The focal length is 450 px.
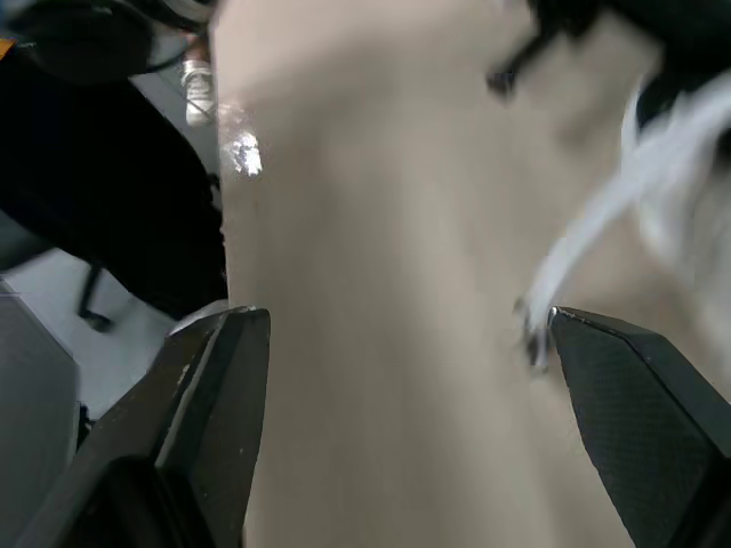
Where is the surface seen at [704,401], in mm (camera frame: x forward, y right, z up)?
(62, 47, -17)

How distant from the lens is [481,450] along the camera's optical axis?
0.171 m

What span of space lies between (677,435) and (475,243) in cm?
14.9

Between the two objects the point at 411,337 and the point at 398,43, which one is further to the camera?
the point at 398,43

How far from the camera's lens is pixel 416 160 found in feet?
0.772

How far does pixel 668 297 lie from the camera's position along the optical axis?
0.169 m

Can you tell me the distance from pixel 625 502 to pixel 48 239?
0.879 m

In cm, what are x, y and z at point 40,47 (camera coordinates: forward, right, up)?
(21.8, -16.0, 11.4)

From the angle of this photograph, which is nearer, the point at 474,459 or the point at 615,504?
the point at 615,504

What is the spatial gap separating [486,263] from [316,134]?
0.442 ft

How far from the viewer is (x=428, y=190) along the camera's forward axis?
225 mm

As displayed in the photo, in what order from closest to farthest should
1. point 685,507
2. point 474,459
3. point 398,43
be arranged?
point 685,507 < point 474,459 < point 398,43

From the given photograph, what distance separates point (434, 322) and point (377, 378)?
0.114 feet

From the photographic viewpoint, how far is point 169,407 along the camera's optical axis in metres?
0.059

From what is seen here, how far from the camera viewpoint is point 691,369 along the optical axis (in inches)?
2.63

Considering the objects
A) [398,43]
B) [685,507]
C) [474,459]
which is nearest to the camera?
[685,507]

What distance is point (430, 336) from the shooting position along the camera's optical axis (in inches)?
7.72

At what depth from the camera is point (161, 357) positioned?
0.071 metres

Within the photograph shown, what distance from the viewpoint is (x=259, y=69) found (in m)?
0.319

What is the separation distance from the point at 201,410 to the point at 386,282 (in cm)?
15.5

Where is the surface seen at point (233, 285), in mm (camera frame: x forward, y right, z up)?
(236, -70, -4)

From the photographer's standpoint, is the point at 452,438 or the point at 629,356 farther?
the point at 452,438
